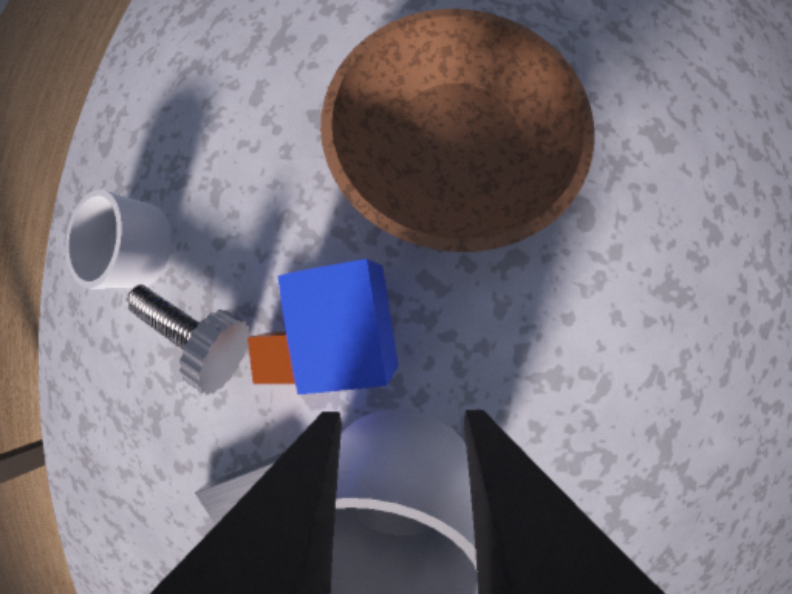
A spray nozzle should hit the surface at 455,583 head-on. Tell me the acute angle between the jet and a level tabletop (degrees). 0
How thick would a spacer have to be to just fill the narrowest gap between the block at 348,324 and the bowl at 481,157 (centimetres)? 1.2
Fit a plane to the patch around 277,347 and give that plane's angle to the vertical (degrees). 90
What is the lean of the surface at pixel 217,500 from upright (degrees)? 90
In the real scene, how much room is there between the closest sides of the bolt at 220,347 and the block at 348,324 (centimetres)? 2.9
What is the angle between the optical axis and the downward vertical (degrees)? 7
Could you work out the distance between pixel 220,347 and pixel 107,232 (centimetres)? 11.2
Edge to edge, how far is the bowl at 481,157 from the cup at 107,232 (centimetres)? 10.0
